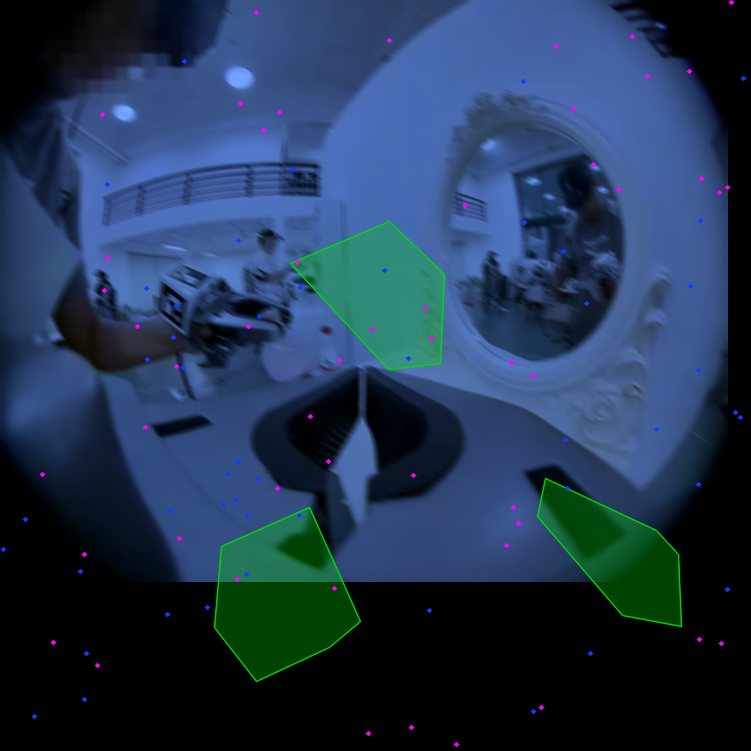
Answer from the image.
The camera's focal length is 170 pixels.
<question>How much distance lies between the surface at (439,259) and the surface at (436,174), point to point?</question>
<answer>275 millimetres</answer>
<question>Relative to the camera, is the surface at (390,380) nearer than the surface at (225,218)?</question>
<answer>Yes</answer>
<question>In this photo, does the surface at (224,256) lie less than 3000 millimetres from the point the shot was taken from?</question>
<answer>No</answer>
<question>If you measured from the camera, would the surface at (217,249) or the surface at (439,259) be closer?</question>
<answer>The surface at (439,259)</answer>
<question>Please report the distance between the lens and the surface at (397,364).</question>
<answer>572 millimetres</answer>
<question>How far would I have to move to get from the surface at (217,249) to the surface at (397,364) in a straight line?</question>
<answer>5538 millimetres</answer>
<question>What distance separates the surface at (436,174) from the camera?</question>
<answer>463 millimetres</answer>
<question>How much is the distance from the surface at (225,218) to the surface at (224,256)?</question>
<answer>1646 millimetres</answer>
